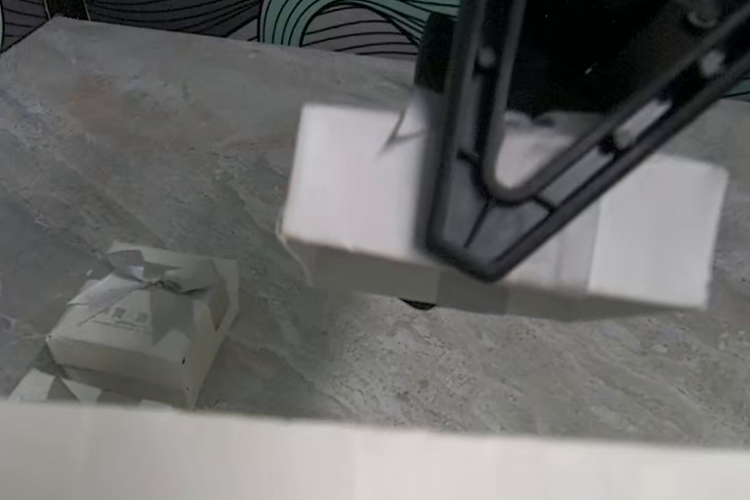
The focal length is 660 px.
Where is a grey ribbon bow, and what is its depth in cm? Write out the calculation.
Pixel: (179, 290)
Opposite edges: (88, 286), (224, 307)
Span in pixels = √((224 − 88)² + (307 − 286)²) = 138 px
Actual span ≈ 7.1 cm
Depth = focal length × actual span / span in pixels = 660 × 7.1 / 138 = 34.0 cm
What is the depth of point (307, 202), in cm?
11.6
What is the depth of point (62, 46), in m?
0.625
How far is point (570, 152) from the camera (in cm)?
11.0
